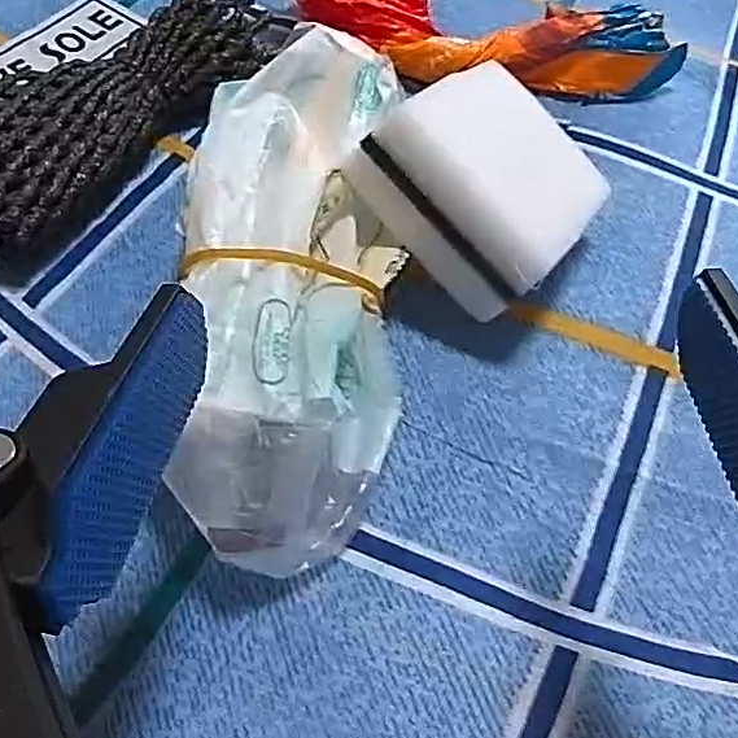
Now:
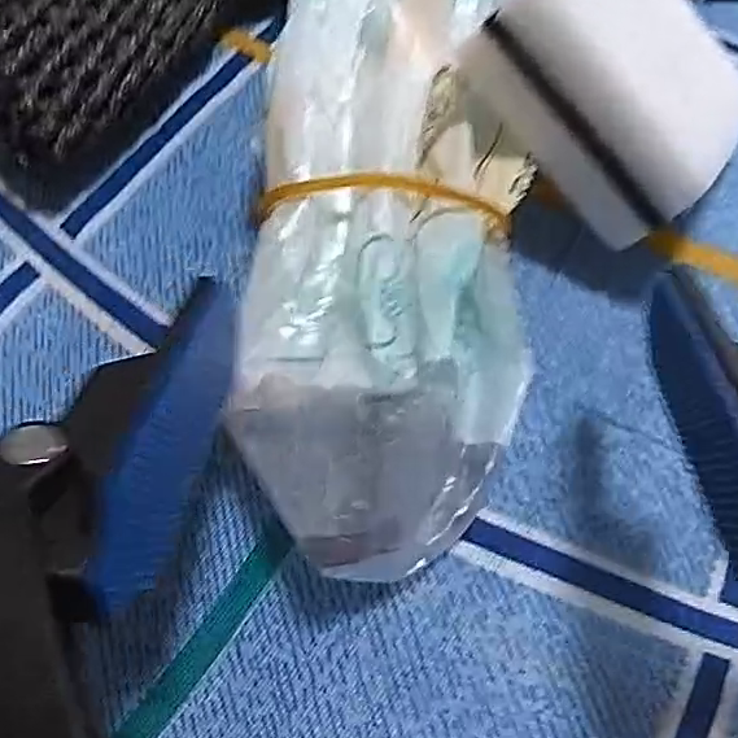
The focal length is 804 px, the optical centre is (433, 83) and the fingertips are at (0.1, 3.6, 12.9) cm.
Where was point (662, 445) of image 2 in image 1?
[518, 476]
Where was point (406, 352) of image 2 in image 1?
[294, 390]
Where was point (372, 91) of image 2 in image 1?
[275, 185]
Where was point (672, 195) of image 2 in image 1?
[522, 275]
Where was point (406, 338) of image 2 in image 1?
[293, 379]
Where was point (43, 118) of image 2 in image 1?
[9, 209]
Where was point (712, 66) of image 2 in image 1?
[567, 167]
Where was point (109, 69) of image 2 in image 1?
[63, 168]
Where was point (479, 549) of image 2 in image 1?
[362, 555]
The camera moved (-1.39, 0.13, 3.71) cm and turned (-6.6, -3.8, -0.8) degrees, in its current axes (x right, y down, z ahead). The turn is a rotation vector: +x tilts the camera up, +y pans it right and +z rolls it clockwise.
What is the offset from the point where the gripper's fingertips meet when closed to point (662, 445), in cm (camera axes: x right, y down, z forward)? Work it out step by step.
Same point in image 1: (518, 476)
Lens distortion: too large to triangulate
Estimated depth ≈ 13.8 cm
Right of the camera ≈ 4.4 cm
Down from the camera ≈ 6.9 cm
Offset = (right, down, depth) − fingertips = (4.4, 6.9, 13.8) − (0.1, 3.6, 12.9) = (4.3, 3.3, 0.9) cm
If I closed now, would that point be between the fingertips? no
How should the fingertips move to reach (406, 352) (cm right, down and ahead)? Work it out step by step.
Same point in image 1: (294, 390)
Lens distortion: too large to triangulate
Estimated depth ≈ 11.1 cm
Right of the camera ≈ -0.4 cm
Down from the camera ≈ 3.9 cm
Offset = (right, down, depth) − fingertips = (-0.4, 3.9, 11.1) − (0.1, 3.6, 12.9) = (-0.5, 0.3, -1.8) cm
If I closed now, would that point be between the fingertips? yes
